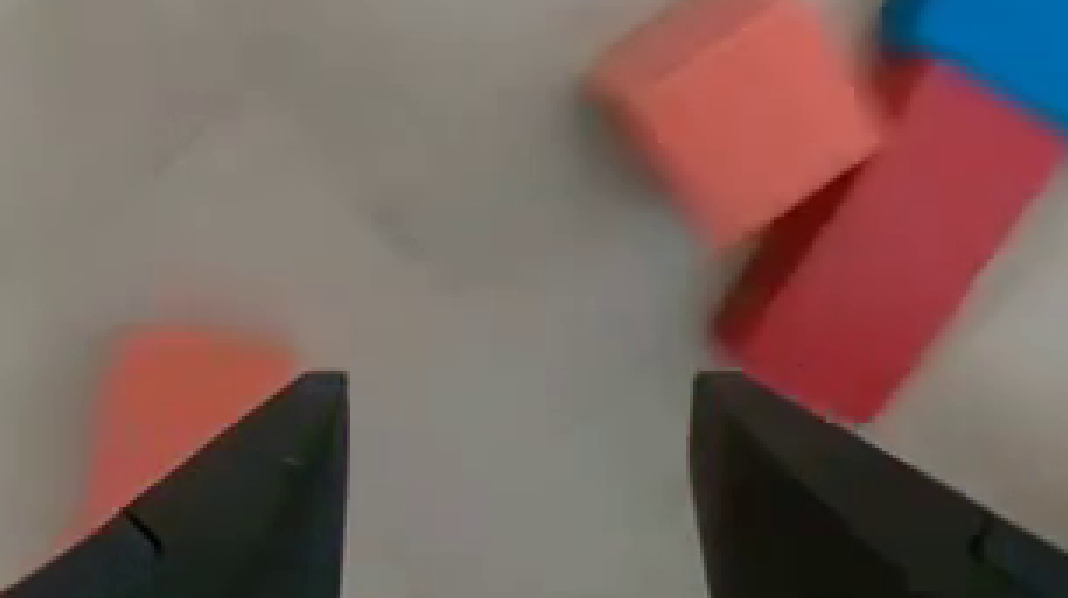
Q1. Which is nearer to bumping into the bottom border of the picture: the salmon cube seen at (740, 106) or the red bar?
A1. The red bar

Q2. Is the pixel column number of the red bar lower than that of the image's centre column?
A2. No

Q3. If the red bar were pushed directly away from the centre of the photo, which way would it move in the image, right or left?
A3. Right

